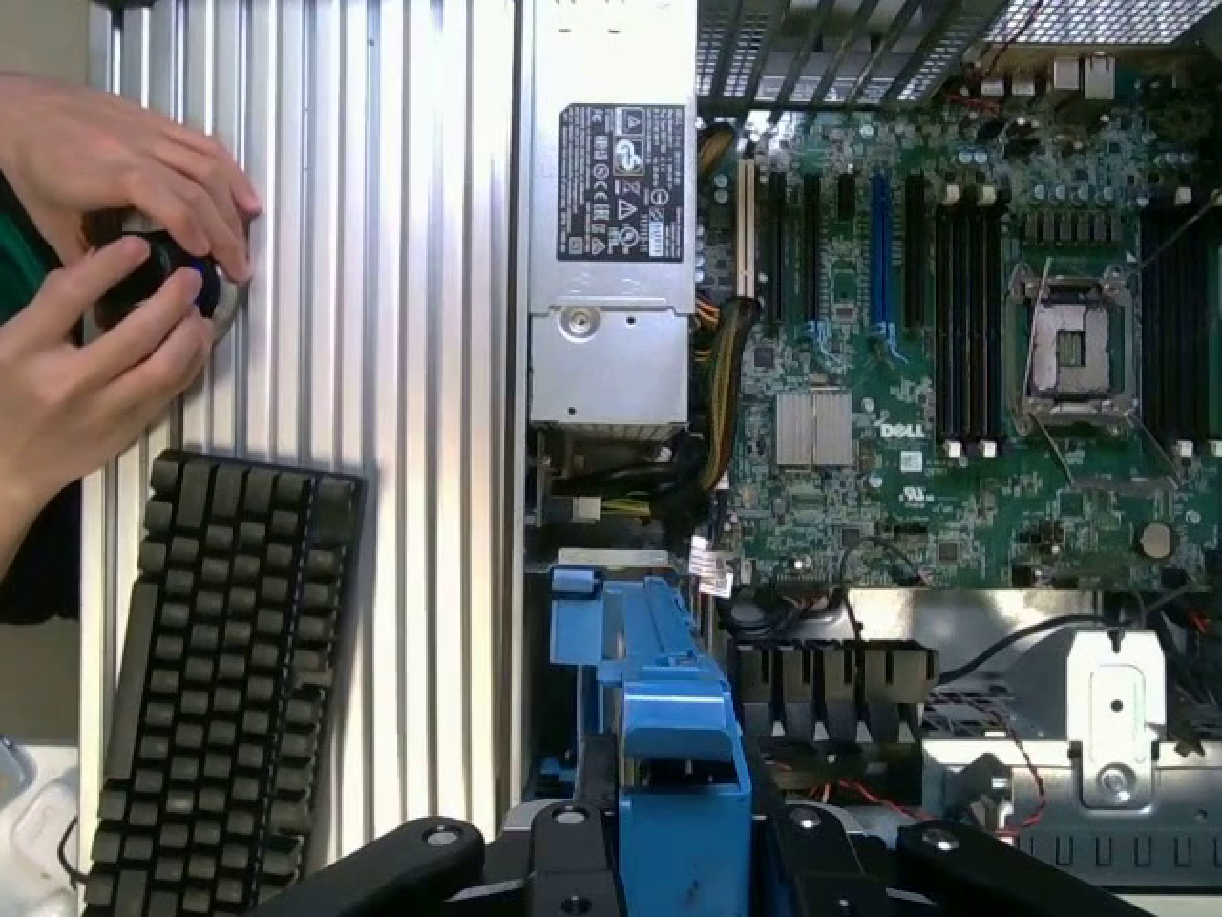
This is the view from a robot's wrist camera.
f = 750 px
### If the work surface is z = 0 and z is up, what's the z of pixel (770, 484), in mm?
18

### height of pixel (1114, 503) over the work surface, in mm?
16

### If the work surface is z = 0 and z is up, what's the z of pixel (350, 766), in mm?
0

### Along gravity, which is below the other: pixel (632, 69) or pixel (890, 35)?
pixel (890, 35)

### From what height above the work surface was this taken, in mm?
456

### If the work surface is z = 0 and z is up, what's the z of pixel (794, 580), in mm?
20

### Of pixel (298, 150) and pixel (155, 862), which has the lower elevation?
pixel (298, 150)

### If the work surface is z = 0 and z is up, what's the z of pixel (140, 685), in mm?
38

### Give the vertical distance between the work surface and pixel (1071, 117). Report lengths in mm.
20

